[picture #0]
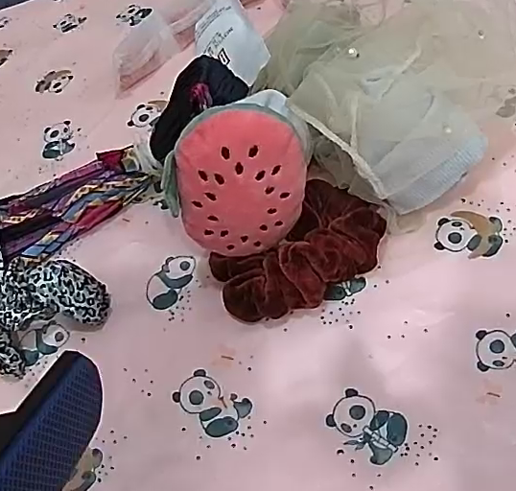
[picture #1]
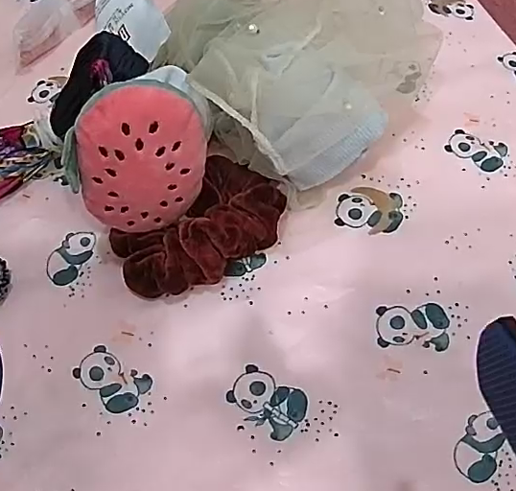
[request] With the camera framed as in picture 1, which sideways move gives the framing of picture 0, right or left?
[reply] left
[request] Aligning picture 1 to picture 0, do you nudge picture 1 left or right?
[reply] right
